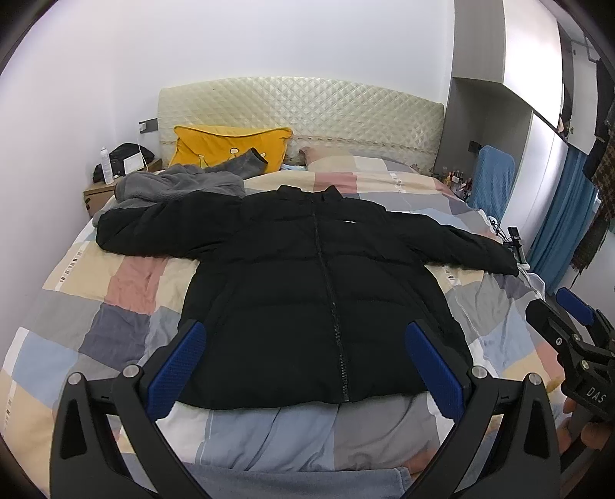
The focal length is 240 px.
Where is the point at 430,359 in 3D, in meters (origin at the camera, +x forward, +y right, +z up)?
(0.082, 0.053, -0.045)

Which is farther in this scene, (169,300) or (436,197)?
(436,197)

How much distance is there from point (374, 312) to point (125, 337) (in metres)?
0.495

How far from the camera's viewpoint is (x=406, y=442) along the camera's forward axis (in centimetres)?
24.7

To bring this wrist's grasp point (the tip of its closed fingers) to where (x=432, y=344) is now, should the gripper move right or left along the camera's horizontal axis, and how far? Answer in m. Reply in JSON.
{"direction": "right", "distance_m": 0.055}

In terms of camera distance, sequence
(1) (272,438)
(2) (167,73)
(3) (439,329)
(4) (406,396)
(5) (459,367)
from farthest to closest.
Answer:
(2) (167,73), (3) (439,329), (4) (406,396), (1) (272,438), (5) (459,367)

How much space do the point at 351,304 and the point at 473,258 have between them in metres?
0.453

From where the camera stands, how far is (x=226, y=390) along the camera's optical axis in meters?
0.251

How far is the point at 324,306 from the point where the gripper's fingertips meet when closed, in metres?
0.264

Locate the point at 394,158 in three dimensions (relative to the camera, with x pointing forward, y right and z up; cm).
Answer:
(130.2, 55.4, 59.0)

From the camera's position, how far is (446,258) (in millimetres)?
573

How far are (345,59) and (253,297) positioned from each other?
137.4 cm

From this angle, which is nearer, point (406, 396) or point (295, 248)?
point (406, 396)

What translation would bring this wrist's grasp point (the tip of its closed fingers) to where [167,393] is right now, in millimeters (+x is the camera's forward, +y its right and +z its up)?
(-63, -52, -19)

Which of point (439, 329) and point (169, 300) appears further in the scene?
point (169, 300)

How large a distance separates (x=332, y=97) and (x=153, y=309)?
4.202 feet

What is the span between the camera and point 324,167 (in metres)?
1.062

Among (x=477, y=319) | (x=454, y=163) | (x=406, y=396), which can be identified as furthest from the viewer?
(x=454, y=163)

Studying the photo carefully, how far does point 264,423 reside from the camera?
282mm

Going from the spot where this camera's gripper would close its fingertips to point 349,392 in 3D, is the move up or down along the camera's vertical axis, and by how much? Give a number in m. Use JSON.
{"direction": "down", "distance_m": 0.147}

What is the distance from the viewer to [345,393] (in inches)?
10.50

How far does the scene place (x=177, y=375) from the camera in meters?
0.078

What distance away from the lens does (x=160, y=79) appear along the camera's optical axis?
95.4 cm

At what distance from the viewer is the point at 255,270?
486mm

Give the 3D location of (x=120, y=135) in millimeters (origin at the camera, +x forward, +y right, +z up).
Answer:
(1125, -1291, 831)

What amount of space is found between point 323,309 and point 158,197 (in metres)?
0.684

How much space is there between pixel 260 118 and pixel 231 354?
1222mm
